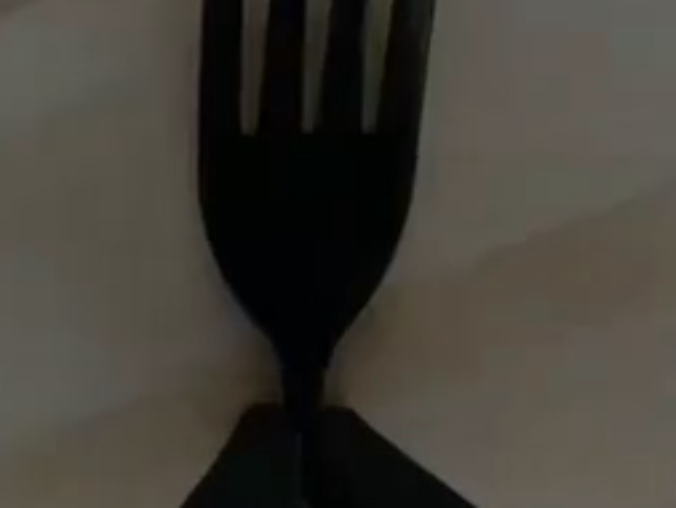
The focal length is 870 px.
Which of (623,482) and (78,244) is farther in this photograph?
(623,482)

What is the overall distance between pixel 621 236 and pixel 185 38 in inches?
2.24

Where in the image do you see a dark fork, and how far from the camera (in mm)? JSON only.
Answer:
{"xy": [308, 209], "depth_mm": 97}

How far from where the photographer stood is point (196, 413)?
0.11 m

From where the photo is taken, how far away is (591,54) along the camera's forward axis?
0.327ft

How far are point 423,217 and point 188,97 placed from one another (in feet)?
0.10

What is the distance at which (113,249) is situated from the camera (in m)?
0.10

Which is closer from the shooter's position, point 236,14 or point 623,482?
point 236,14

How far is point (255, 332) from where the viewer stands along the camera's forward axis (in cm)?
10.5

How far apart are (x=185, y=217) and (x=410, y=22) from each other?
0.03 m

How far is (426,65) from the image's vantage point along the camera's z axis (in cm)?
9.6

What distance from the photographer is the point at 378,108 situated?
97 millimetres

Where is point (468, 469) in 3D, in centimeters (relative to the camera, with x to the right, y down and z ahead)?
(1.7, 2.9, 11.9)

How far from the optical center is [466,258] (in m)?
0.11

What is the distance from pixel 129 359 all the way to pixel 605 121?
0.203 ft

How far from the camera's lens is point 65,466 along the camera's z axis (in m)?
0.11

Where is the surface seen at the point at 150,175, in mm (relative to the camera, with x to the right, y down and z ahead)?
(-21, -9, 95)
